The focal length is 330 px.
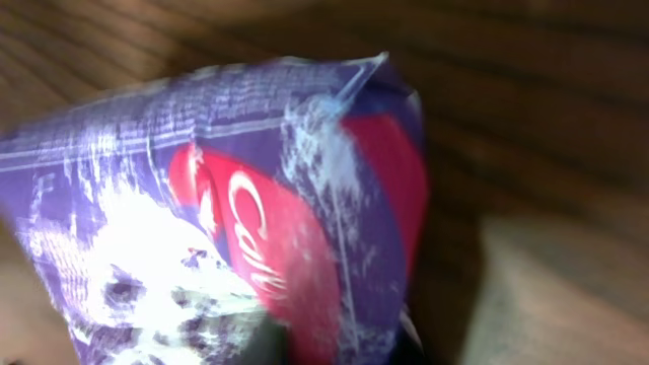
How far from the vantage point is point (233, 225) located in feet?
0.220

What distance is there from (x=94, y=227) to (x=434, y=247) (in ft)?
0.323

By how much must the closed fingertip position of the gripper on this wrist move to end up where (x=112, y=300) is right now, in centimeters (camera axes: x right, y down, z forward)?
(-6.2, 0.1, 0.2)

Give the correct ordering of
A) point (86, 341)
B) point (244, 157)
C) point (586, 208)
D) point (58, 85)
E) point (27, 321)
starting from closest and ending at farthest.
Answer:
1. point (244, 157)
2. point (586, 208)
3. point (86, 341)
4. point (58, 85)
5. point (27, 321)

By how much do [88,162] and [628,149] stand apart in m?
0.129

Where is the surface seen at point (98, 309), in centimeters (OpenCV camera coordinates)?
(-6.8, 3.9, 9.9)

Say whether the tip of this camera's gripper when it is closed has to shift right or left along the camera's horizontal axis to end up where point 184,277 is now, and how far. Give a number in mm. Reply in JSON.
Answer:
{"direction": "left", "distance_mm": 35}

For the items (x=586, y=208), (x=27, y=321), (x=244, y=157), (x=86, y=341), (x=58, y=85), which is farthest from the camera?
(x=27, y=321)

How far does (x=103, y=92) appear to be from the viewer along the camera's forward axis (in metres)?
0.160

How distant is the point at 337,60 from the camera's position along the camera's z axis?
0.101 m

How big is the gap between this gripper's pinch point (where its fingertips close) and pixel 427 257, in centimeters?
3.8

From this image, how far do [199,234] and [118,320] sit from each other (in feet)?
0.169

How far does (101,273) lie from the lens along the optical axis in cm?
9.4

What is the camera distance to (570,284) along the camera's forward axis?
0.089 metres

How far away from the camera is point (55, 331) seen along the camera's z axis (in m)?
0.298

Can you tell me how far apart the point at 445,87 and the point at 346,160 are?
4.9cm

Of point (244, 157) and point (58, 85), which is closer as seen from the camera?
point (244, 157)

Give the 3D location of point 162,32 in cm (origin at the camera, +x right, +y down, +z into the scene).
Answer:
(-6.4, -5.9, 13.1)

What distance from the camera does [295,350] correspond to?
2.44 inches

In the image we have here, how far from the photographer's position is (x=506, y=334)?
0.102m

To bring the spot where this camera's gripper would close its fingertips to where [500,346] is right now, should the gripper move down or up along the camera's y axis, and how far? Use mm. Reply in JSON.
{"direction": "down", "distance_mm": 18}

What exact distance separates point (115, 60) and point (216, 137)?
0.396ft

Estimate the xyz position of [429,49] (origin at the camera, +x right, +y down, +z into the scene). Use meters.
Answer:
(0.029, -0.036, 0.088)

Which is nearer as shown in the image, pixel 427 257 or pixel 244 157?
pixel 244 157

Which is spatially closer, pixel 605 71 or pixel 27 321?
pixel 605 71

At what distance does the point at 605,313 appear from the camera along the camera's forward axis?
88 mm

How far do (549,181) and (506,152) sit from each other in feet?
0.042
